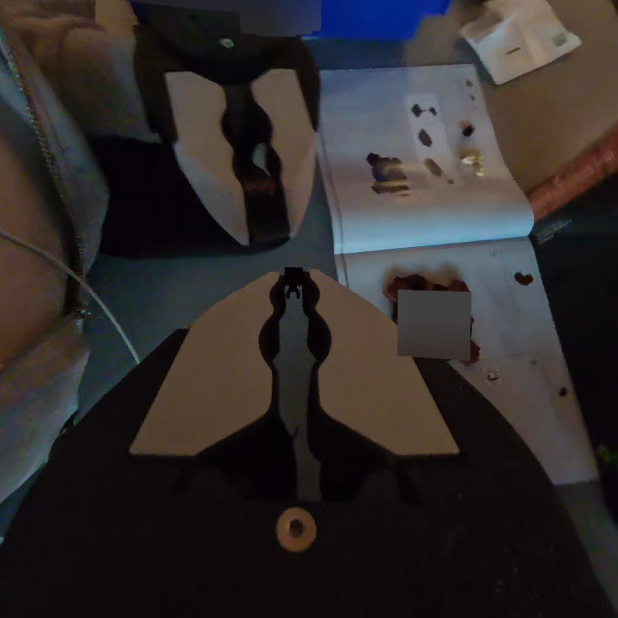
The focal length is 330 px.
Q1. How far into the scene is the point at column 446, row 403, counting from the camera in cm? Number only.
A1. 7.5

Q2. Can you tell how far the point at column 326, row 241 is from the camera in cm? Number only.
A2. 28.4

Q3. Between the point at column 472, row 455 and the point at column 572, row 471, which is nearer the lens?
A3. point at column 472, row 455

